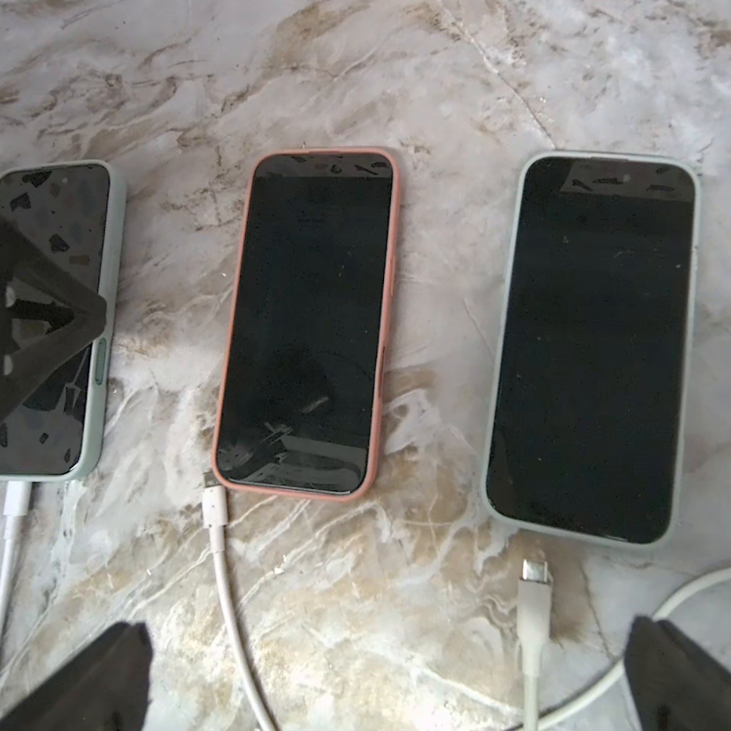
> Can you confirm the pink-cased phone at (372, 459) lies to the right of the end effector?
no
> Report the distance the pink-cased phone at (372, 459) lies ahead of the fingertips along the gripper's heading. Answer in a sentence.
Projected onto the approach axis, the distance from the fingertips to the pink-cased phone at (372, 459) comes to 109 mm.
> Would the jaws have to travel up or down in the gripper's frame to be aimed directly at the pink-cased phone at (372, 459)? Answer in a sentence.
In the end effector's frame, pointing straight at the pink-cased phone at (372, 459) requires the gripper to move down.
